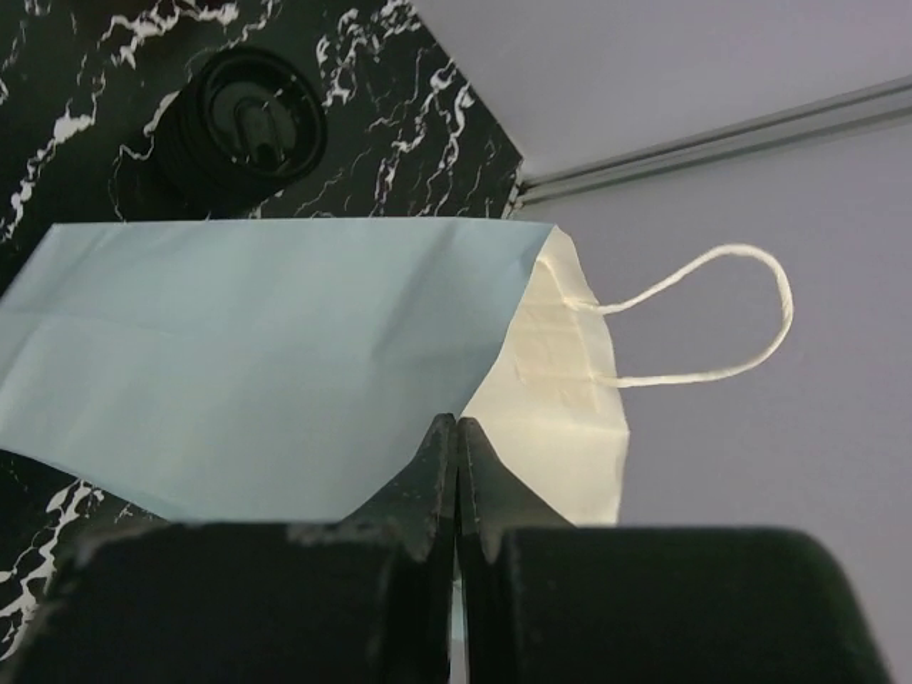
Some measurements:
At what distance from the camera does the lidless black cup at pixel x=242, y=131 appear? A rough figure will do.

Looks like 0.38m.

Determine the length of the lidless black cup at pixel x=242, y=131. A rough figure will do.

Around 0.12m long.

